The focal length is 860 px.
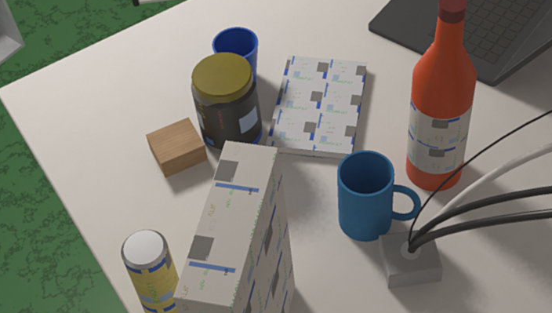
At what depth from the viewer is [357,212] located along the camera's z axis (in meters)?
1.06

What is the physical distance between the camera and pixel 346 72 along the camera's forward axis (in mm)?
1272

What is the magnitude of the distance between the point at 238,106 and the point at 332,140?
0.15 metres

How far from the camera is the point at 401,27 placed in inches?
52.17

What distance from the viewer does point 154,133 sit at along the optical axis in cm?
120.4

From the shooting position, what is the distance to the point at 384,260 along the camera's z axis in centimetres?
105.6

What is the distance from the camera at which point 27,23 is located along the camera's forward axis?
2759 millimetres

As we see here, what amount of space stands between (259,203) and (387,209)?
0.980ft

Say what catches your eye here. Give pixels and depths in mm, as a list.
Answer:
- book (317,107): 1234 mm
- jar (226,100): 1120 mm
- block (176,147): 1186 mm
- bottle (441,102): 1007 mm

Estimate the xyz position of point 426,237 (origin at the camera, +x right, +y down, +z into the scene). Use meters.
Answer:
(0.174, 0.094, 0.996)

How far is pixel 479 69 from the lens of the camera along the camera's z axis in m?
1.26

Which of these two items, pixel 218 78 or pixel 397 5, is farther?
pixel 397 5

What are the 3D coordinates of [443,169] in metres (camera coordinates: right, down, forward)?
(0.216, 0.016, 1.108)

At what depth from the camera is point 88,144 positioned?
124.4cm

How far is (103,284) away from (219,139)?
1085 millimetres

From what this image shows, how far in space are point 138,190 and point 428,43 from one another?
0.49m
